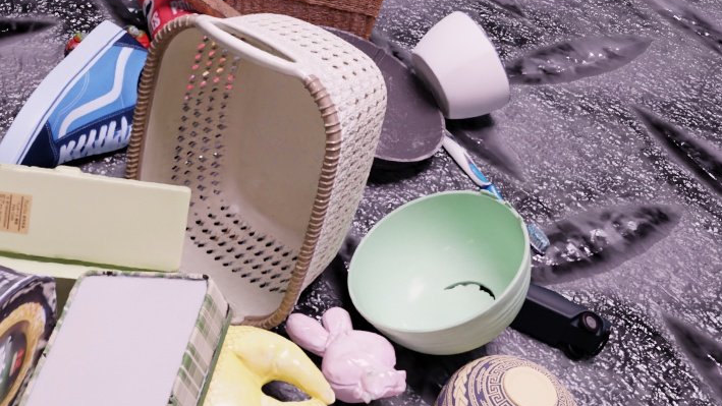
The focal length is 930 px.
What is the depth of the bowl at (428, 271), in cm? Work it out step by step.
Edge pixels: (348, 271), (531, 271)
Actual size ≈ 15.1 cm
Size in the image = 531 - 348 = 183 px
Distance from the camera = focal length · actual size / size in the image = 930 · 15.1 / 183 = 76.7 cm
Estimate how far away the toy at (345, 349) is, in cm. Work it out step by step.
Edge pixels: (297, 313), (368, 403)
Actual size ≈ 8.9 cm
Size in the image = √((368 - 297)² + (403 - 313)²) = 115 px
Distance from the camera = focal length · actual size / size in the image = 930 · 8.9 / 115 = 72.0 cm
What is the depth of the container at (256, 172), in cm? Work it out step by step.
Edge pixels: (264, 12), (266, 329)
Actual size ≈ 25.4 cm
Size in the image = √((266 - 264)² + (329 - 12)²) = 317 px
Distance from the camera = focal length · actual size / size in the image = 930 · 25.4 / 317 = 74.5 cm
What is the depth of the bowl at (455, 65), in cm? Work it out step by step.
Edge pixels: (434, 24), (493, 112)
Actual size ≈ 11.5 cm
Size in the image = √((493 - 434)² + (112 - 24)²) = 106 px
Distance from the camera = focal length · actual size / size in the image = 930 · 11.5 / 106 = 100.9 cm
